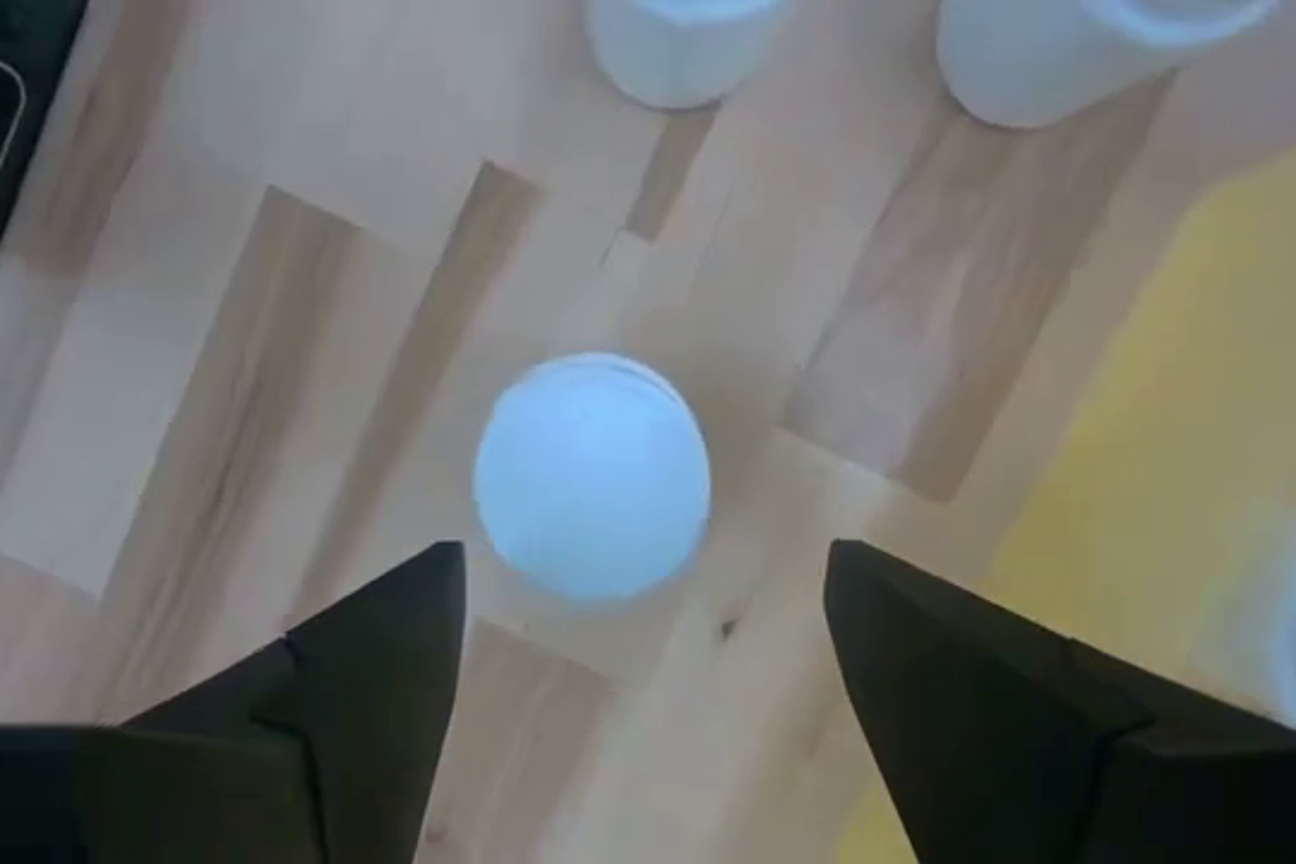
Before I do anything, I need to know how wide the white pill bottle is.

36 mm

